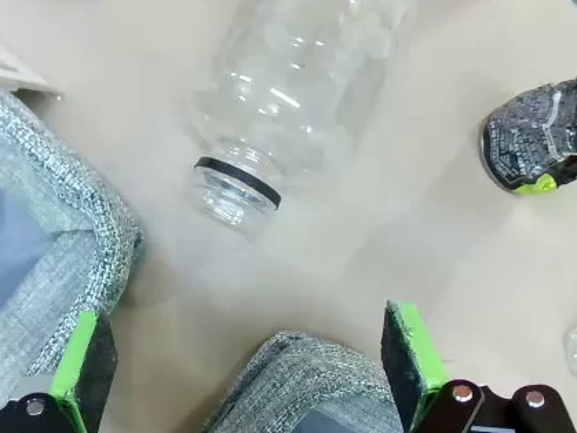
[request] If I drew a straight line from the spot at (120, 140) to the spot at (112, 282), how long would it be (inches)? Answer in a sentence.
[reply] Measured in 3D, the distance from the spot at (120, 140) to the spot at (112, 282) is 4 inches.
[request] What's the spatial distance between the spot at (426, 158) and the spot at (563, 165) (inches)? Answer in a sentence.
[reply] The actual distance between the spot at (426, 158) and the spot at (563, 165) is close to 3 inches.
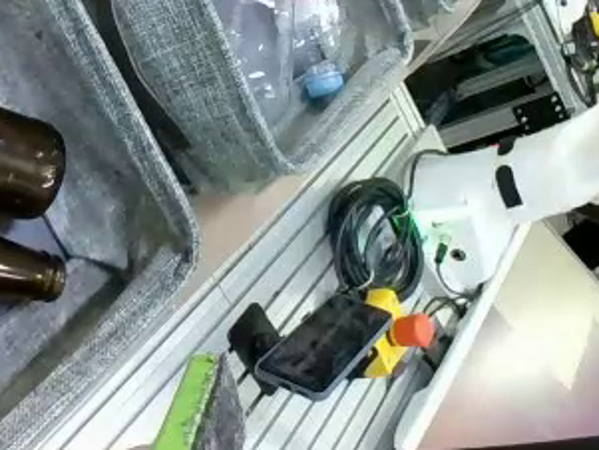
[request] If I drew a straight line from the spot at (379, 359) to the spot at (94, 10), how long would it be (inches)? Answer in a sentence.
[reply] Measured in 3D, the distance from the spot at (379, 359) to the spot at (94, 10) is 20 inches.
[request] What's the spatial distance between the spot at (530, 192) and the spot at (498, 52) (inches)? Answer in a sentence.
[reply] The actual distance between the spot at (530, 192) and the spot at (498, 52) is close to 59 inches.
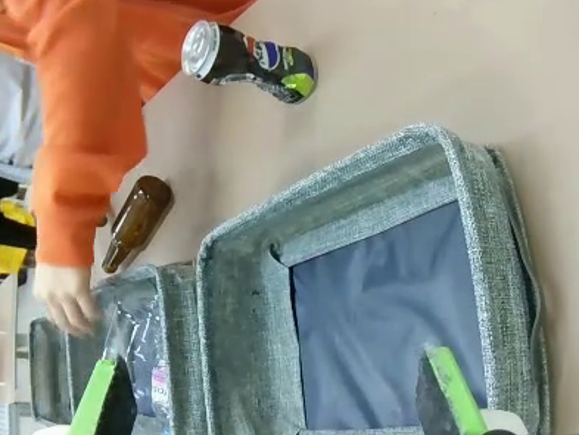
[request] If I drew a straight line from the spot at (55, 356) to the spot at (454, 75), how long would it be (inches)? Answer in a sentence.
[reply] Measured in 3D, the distance from the spot at (55, 356) to the spot at (454, 75) is 37 inches.
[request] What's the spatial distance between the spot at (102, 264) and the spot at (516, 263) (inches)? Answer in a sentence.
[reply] The actual distance between the spot at (102, 264) and the spot at (516, 263) is close to 28 inches.
